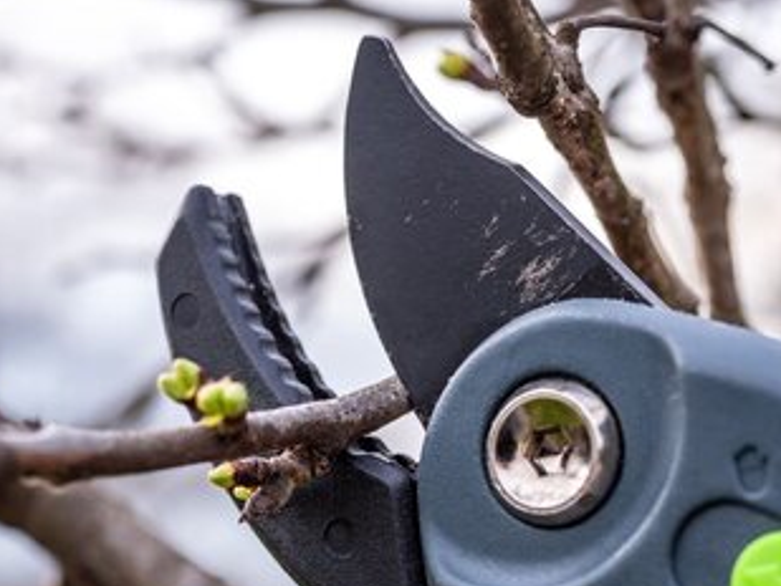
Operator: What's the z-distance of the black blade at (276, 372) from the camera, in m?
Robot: Depth: 0.309 meters.
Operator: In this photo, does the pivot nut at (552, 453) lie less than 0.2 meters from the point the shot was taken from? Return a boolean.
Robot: false
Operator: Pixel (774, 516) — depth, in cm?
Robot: Close to 27.6 centimeters.
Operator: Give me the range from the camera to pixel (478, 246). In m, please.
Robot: The depth is 0.302 meters.
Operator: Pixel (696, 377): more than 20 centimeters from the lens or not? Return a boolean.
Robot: true
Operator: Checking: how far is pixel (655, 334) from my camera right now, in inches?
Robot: Its depth is about 11.1 inches.
